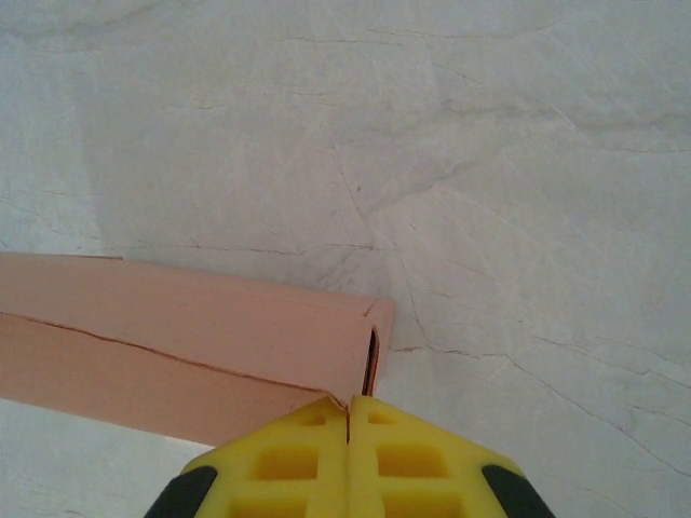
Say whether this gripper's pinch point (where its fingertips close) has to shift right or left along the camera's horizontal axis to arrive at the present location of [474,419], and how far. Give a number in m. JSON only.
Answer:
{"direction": "right", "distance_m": 0.062}

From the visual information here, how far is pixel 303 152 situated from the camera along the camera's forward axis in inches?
9.02

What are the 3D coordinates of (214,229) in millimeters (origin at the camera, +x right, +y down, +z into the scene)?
(-70, -17, 234)

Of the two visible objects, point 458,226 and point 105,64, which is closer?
point 458,226

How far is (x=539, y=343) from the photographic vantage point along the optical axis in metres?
0.199

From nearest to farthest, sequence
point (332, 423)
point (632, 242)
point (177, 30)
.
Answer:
point (332, 423)
point (632, 242)
point (177, 30)

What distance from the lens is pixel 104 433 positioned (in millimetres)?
234

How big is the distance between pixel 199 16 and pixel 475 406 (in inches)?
10.41

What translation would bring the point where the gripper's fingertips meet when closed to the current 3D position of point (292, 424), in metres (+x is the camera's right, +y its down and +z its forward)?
(-0.010, -0.005, -0.016)

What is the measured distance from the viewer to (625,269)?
19.6 cm

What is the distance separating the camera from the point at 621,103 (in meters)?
0.203

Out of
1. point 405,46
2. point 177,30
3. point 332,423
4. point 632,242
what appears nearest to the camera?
point 332,423

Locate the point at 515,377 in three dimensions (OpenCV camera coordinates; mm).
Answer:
(83, 55, 200)

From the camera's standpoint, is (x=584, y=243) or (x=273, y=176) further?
(x=273, y=176)

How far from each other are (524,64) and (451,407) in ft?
0.573

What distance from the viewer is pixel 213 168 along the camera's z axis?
0.780ft

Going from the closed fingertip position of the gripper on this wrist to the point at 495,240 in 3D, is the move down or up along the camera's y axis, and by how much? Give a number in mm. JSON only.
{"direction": "up", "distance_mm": 45}

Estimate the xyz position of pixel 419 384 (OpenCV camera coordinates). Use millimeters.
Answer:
(39, 61, 207)

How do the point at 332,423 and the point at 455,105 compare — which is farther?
the point at 455,105

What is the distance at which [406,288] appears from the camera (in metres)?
0.213

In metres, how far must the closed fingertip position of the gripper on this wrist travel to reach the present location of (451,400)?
0.127

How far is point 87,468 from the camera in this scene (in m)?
0.234

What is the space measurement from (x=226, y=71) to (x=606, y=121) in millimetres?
202

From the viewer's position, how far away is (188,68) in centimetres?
24.7

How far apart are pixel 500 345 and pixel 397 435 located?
0.146 m

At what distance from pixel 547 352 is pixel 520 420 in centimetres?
3.4

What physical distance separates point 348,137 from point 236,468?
0.622ft
